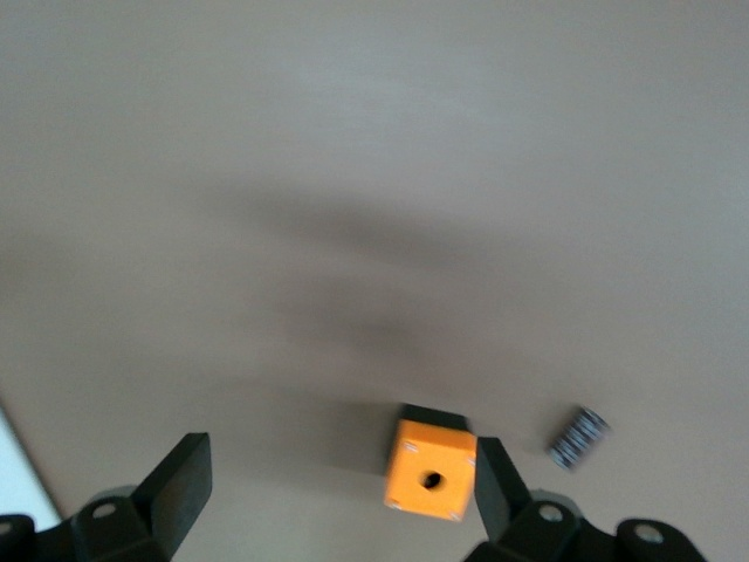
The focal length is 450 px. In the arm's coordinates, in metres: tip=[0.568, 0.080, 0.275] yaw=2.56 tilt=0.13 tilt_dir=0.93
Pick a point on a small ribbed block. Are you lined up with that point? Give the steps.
Small ribbed block: at (578, 438)
Going straight down, the gripper lands at: (365, 274)
Error right in the picture ≈ 0.214 m
Error up in the picture ≈ -0.171 m
Picture right, in the arm's axes = (cos(yaw), sin(yaw)) = (cos(2.56), sin(2.56)) = (-0.836, 0.549)
Picture up, in the arm's axes = (-sin(yaw), cos(yaw)) = (-0.549, -0.836)
Move = error right × picture right + error up × picture up = 0.214 × (-0.836, 0.549) + (-0.171) × (-0.549, -0.836) = (-0.085, 0.260) m
Target = tip + move = (0.568, 0.080) + (-0.085, 0.260) = (0.483, 0.340) m
Length of the move = √((-0.085)² + 0.260²) = 0.274 m
Lined up (within 0.02 m)? 0.274 ≥ 0.02, so no
